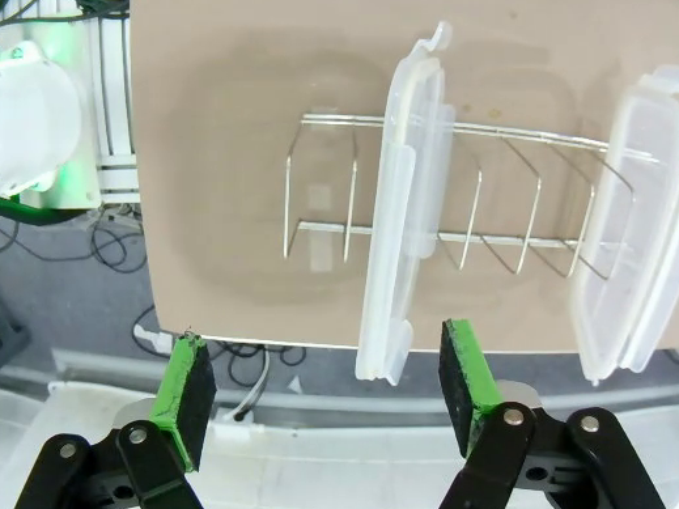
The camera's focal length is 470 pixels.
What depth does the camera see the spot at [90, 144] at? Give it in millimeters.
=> about 498 millimeters
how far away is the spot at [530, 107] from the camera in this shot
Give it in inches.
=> about 13.3 inches
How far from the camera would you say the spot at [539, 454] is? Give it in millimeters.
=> about 90 millimeters
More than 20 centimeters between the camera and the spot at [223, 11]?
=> yes
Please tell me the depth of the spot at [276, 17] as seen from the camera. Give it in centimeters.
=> about 31.9 centimeters
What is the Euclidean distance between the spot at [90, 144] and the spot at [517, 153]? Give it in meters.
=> about 0.461 meters
